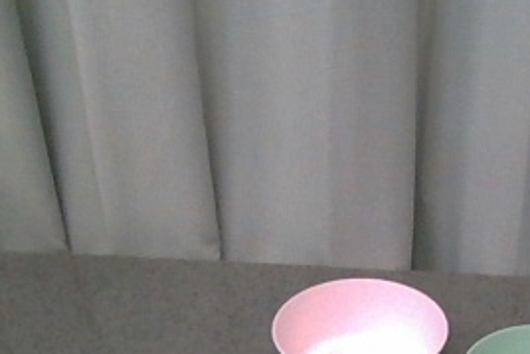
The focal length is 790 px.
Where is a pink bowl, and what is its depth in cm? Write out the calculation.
Location: (360, 343)
Edge pixels: (279, 350), (440, 350)
Span in pixels = 440 − 279 = 161 px
True span ≈ 11.1 cm
Depth = focal length × true span ÷ span in pixels = 790 × 11.1 ÷ 161 = 54.5 cm
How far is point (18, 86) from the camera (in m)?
0.627
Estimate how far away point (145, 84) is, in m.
0.612
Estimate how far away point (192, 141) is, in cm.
64.7
